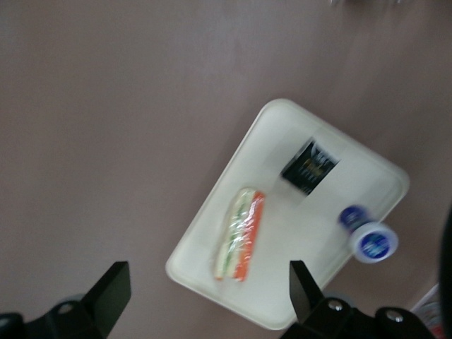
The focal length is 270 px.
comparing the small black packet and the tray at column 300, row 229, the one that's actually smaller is the small black packet.
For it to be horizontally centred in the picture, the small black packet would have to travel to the left.
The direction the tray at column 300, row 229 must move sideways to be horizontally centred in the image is left.
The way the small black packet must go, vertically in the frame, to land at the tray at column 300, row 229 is down.
